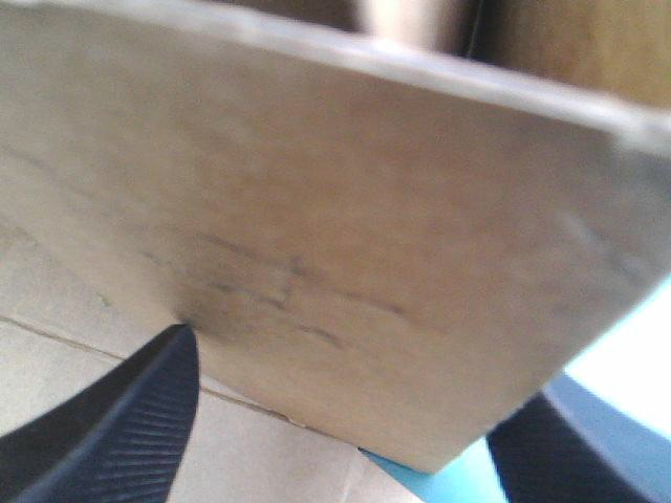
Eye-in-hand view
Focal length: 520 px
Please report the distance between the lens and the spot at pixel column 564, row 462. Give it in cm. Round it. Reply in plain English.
The distance between the lens and the spot at pixel column 564, row 462 is 8 cm.
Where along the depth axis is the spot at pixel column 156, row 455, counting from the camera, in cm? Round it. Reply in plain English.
The range from the camera to the spot at pixel column 156, row 455 is 10 cm.
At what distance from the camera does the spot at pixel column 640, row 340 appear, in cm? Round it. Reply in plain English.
The spot at pixel column 640, row 340 sits 20 cm from the camera.
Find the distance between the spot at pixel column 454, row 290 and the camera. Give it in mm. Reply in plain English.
The camera sees the spot at pixel column 454, row 290 at a depth of 65 mm.
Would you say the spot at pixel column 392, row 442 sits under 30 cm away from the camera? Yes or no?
Yes.
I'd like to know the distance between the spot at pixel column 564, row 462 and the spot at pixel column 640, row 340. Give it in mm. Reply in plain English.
The distance separating the spot at pixel column 564, row 462 and the spot at pixel column 640, row 340 is roughly 142 mm.
